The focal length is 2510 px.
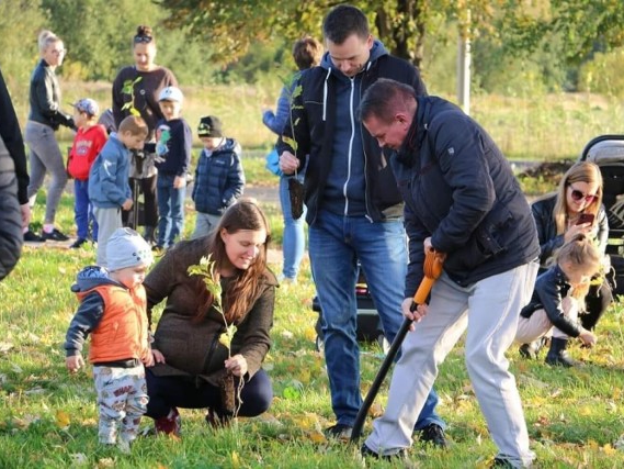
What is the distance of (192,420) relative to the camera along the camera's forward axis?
1391 cm

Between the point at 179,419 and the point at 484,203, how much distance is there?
9.33 feet

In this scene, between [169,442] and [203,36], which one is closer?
[169,442]

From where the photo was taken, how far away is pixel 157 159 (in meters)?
26.9

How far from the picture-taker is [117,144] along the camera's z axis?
24.5 metres

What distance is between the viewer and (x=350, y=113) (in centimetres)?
1318

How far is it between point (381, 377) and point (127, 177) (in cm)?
1253

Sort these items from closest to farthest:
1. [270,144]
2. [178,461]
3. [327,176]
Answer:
[178,461]
[327,176]
[270,144]

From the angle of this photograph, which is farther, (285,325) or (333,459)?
(285,325)

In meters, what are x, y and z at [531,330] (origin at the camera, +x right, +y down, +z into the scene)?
(1.57, 0.68, 17.99)

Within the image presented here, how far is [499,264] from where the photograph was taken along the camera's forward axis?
11.5 m

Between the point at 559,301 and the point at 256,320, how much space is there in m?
5.22

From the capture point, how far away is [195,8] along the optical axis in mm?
50546

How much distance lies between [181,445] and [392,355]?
1188 millimetres

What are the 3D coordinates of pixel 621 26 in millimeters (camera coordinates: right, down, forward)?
(4947, -3316, 40159)

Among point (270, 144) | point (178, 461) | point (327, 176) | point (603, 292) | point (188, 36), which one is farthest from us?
point (270, 144)

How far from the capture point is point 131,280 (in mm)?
12310

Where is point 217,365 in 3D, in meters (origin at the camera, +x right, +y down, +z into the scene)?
(-0.48, 0.67, 12.89)

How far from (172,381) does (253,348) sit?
0.49 m

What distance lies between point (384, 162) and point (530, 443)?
1633 mm

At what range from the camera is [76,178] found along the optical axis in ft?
93.4

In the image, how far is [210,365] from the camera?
1285 cm

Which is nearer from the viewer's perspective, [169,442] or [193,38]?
[169,442]
